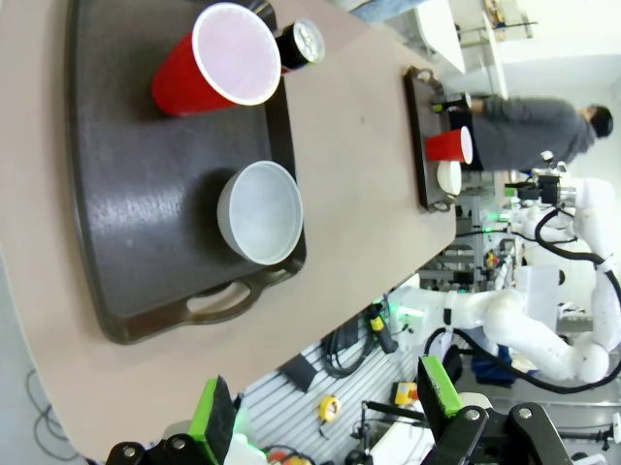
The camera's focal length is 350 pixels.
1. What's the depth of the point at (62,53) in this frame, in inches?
9.4 in
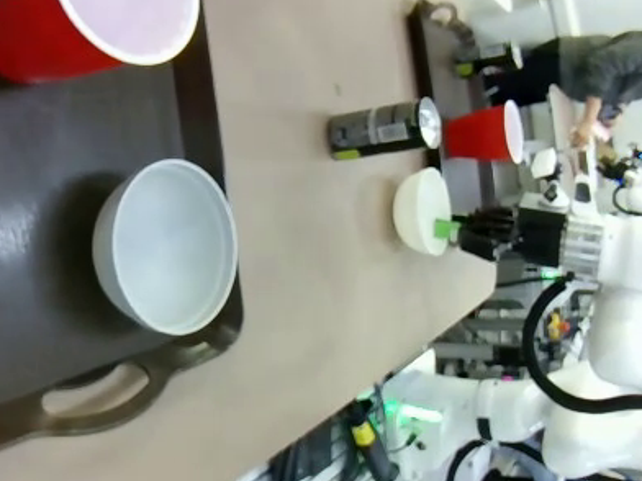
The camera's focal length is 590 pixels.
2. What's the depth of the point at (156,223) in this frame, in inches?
16.1 in
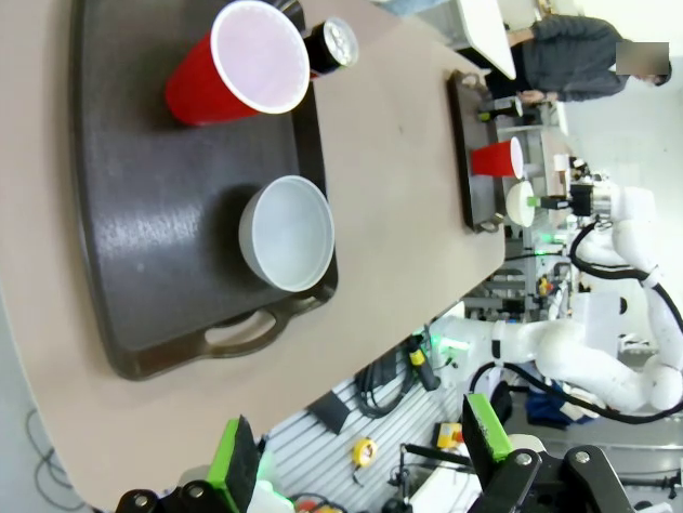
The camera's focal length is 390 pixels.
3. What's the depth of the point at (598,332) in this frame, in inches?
98.4 in
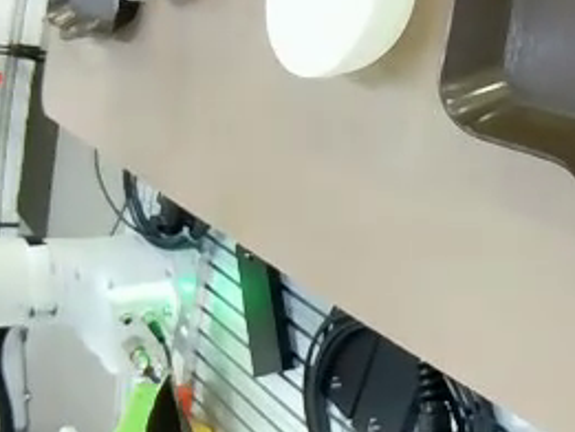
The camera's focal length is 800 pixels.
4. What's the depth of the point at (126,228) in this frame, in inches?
44.4 in
